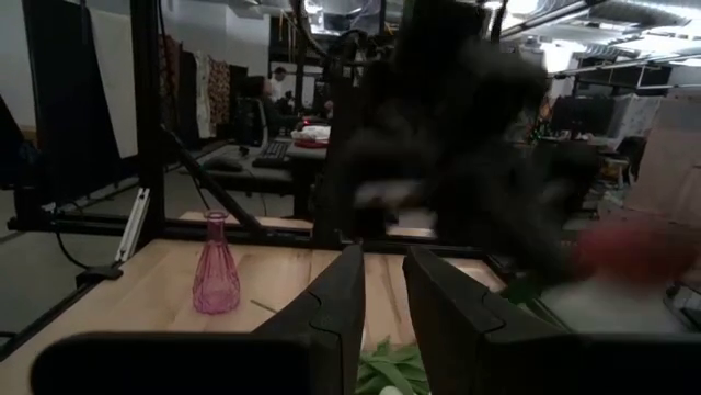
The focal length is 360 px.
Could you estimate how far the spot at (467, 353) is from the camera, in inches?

2.6 inches

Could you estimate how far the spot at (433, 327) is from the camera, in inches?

3.3 inches

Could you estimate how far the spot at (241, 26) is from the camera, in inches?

195.5 inches

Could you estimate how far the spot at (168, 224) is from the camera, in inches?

30.3 inches

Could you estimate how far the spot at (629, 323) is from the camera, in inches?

82.6 inches

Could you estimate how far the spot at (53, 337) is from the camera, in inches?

17.0 inches

